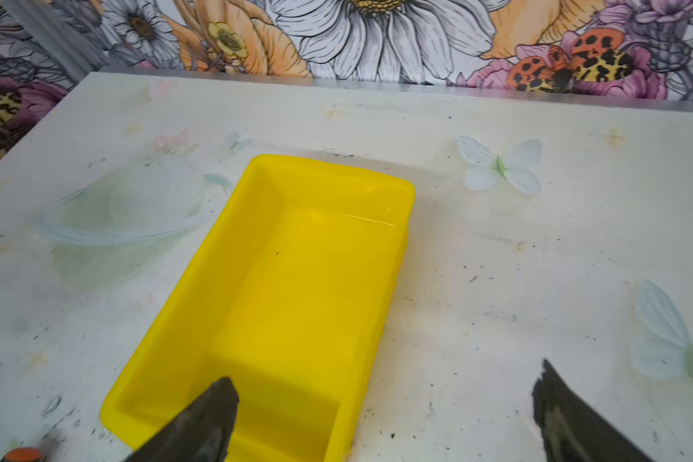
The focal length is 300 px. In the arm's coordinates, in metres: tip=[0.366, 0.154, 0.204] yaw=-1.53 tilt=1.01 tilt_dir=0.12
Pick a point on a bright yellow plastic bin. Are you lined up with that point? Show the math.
Bright yellow plastic bin: at (272, 315)
Going straight down, the gripper lands at: (411, 403)
Error right in the picture ≈ -0.138 m
Error up in the picture ≈ 0.075 m
Picture right, in the arm's axes = (cos(yaw), sin(yaw)) = (cos(-1.53), sin(-1.53)) = (0.041, -0.999)
Picture up, in the arm's axes = (-sin(yaw), cos(yaw)) = (0.999, 0.041)
Move = error right * picture right + error up * picture up = -0.138 * (0.041, -0.999) + 0.075 * (0.999, 0.041) = (0.069, 0.141) m
Goal = tip + move = (0.366, 0.154) + (0.069, 0.141) = (0.435, 0.295) m
Length of the move = sqrt(0.069^2 + 0.141^2) = 0.157 m
Lined up (within 0.02 m)? 0.157 >= 0.02, so no
